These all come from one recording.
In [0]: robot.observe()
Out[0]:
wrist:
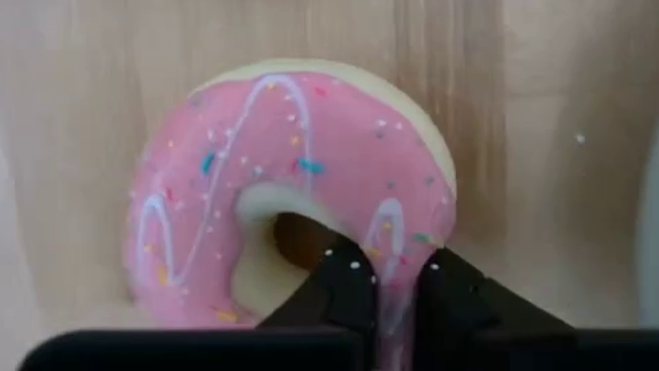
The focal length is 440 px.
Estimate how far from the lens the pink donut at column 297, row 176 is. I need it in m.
0.091 m
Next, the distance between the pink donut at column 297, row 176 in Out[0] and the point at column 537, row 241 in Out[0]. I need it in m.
0.060 m
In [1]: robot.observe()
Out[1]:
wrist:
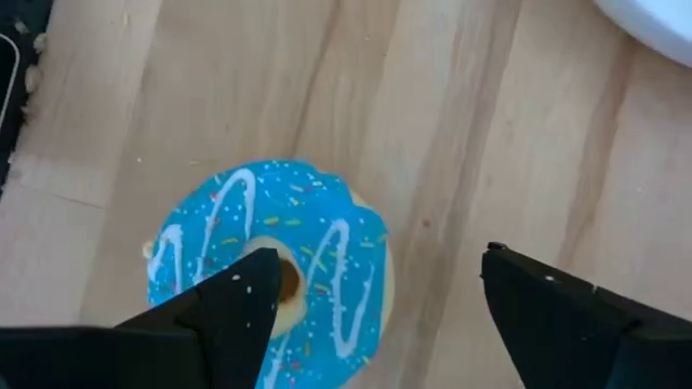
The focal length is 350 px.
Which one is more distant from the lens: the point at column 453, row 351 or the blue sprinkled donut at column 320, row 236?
the point at column 453, row 351
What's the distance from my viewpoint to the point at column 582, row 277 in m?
0.132 m
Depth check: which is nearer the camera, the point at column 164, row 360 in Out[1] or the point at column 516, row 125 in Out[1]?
the point at column 164, row 360 in Out[1]
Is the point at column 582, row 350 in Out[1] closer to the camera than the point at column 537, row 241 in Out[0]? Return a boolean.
true
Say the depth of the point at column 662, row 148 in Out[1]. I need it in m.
0.133 m
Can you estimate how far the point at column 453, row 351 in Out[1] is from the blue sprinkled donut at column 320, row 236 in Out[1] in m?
0.073 m
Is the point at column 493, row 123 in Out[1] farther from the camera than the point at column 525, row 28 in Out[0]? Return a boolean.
true
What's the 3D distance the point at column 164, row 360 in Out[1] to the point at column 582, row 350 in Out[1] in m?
0.073 m
